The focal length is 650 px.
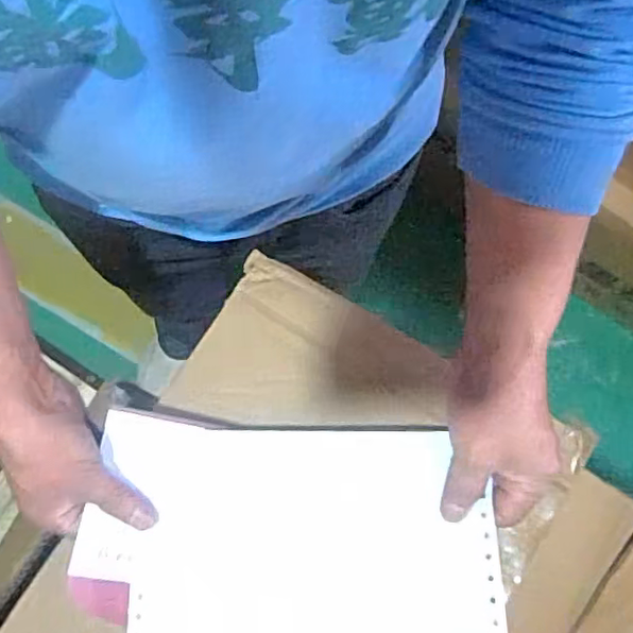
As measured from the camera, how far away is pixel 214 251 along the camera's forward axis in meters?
0.618

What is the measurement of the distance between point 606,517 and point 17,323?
0.444 meters

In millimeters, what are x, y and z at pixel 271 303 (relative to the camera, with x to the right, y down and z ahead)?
(-38, -10, 533)

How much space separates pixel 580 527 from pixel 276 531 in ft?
0.767

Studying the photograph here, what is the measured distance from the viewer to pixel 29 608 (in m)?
0.476

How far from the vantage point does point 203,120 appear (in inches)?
11.35

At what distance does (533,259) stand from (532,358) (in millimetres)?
56

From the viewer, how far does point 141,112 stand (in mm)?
284

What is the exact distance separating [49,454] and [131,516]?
7.0 cm

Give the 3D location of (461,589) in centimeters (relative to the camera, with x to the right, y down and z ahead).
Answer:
(9.2, 17.5, 41.1)

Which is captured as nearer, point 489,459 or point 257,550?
point 489,459

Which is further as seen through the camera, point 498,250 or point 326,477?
point 326,477

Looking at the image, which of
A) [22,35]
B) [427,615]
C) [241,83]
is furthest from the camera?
[427,615]

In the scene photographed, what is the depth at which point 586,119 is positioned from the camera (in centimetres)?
33.7

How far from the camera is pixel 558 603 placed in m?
0.486

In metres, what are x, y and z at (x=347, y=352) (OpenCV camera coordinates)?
(0.025, 0.029, 0.523)

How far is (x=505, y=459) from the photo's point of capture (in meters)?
0.388

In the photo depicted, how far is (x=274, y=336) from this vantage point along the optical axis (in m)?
0.527

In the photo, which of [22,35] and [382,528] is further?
[382,528]

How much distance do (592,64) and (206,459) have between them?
0.343 m

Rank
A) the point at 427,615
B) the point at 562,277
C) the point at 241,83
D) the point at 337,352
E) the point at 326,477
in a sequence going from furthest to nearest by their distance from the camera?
the point at 337,352
the point at 326,477
the point at 427,615
the point at 562,277
the point at 241,83

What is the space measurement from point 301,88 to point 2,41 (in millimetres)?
117

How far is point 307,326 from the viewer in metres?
0.530
